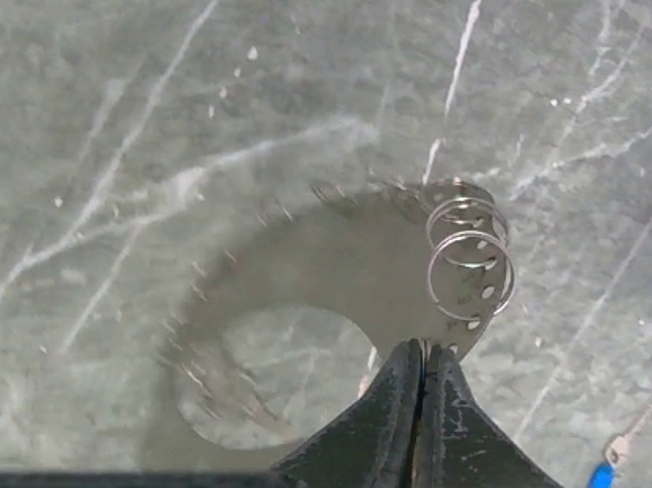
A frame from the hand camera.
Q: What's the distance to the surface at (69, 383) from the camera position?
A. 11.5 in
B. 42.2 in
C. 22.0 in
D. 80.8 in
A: A
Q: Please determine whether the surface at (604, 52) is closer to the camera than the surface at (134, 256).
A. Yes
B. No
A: B
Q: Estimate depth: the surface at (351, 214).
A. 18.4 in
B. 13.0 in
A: B
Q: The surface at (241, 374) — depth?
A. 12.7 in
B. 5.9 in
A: A
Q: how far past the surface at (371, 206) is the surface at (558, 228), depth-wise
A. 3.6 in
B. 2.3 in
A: B
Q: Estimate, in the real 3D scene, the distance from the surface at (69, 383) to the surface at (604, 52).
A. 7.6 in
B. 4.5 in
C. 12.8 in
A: C
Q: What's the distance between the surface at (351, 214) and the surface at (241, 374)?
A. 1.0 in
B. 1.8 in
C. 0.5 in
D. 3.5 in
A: D
